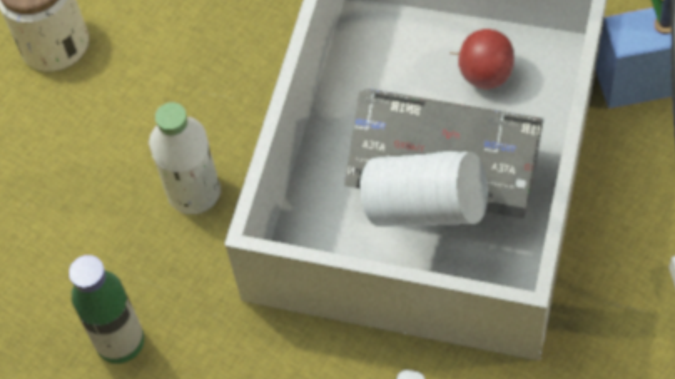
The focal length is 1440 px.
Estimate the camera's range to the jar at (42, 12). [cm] 152
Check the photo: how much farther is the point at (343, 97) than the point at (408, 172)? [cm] 22
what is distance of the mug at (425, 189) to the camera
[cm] 132
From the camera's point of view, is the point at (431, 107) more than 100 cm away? Yes
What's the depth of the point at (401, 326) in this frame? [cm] 140
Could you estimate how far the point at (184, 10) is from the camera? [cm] 163
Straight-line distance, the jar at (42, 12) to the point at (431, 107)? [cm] 43
